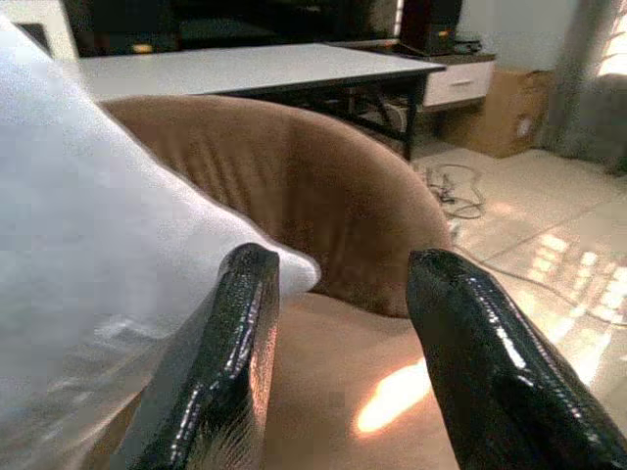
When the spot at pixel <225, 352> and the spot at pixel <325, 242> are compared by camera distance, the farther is the spot at pixel <325, 242>.
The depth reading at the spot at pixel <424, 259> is 4 inches.
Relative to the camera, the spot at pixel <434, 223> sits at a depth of 25 inches.
